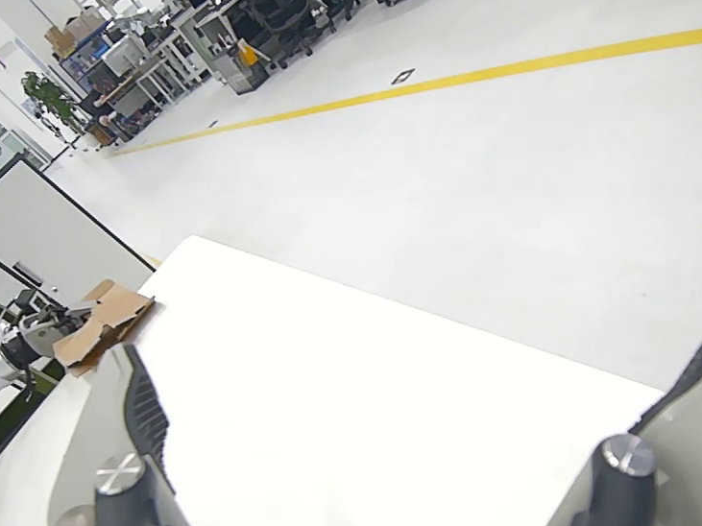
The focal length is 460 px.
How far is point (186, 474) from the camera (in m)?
0.417
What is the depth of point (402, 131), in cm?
201.4
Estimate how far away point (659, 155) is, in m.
1.193
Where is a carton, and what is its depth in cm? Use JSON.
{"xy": [102, 322], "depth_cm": 68.1}
